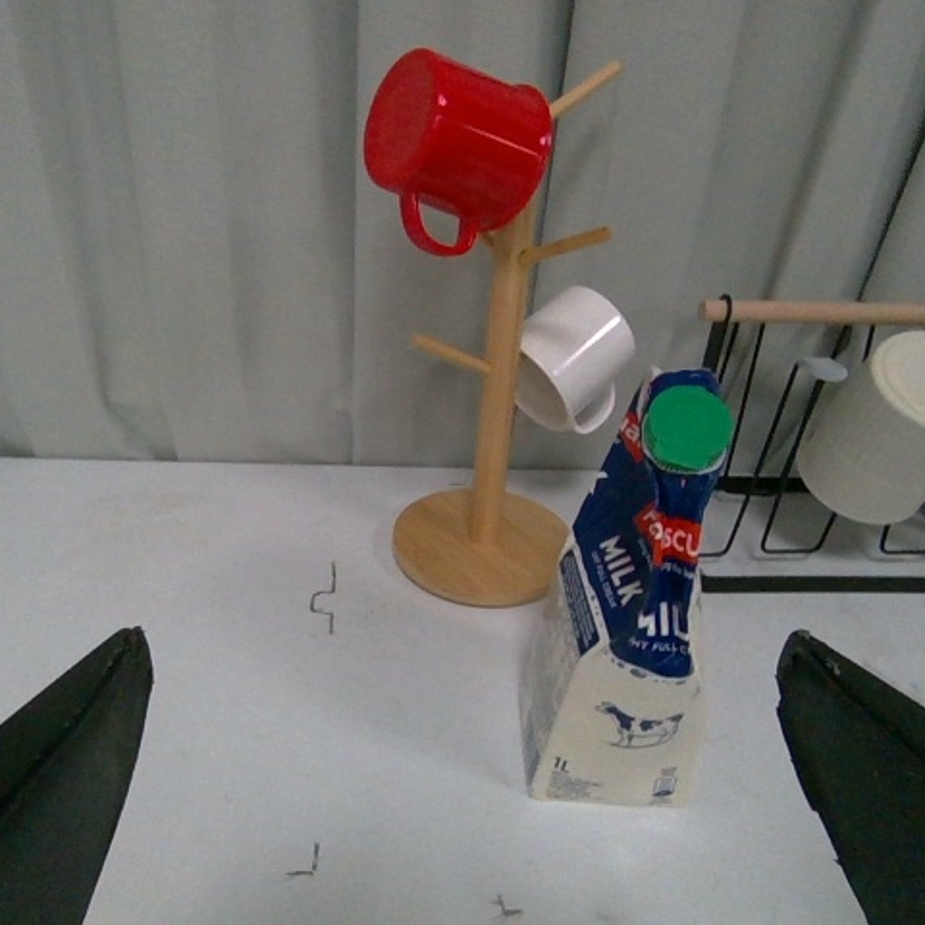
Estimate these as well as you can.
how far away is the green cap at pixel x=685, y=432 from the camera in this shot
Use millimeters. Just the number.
276

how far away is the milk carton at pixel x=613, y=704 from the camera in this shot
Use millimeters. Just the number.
316

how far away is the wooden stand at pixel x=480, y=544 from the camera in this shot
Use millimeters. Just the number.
526

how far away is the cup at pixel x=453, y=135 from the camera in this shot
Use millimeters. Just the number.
350

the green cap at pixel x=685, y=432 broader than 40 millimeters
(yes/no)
No

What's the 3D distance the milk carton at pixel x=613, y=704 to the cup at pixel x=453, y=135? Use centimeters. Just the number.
25.9

